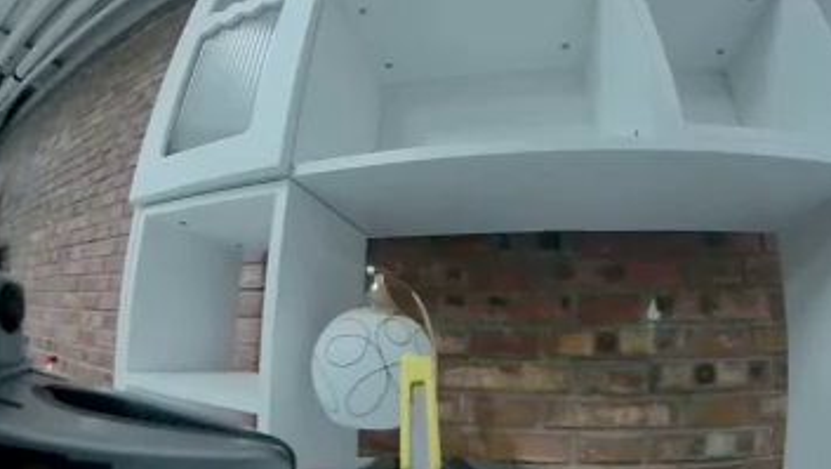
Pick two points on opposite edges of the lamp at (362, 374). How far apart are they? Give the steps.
Physical size ≈ 12.3 cm
Edges: (338, 423), (395, 309)
Size in pixels = √((395 - 338)² + (423 - 309)²) = 127 px
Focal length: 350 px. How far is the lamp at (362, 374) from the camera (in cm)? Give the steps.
Depth = focal length · physical size / size in pixels = 350 · 12.3 / 127 = 33.9 cm
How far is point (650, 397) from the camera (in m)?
0.507
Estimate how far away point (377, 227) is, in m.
0.547
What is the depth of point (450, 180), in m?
0.377
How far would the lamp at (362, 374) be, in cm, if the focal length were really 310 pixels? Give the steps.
Depth = focal length · physical size / size in pixels = 310 · 12.3 / 127 = 30.0 cm
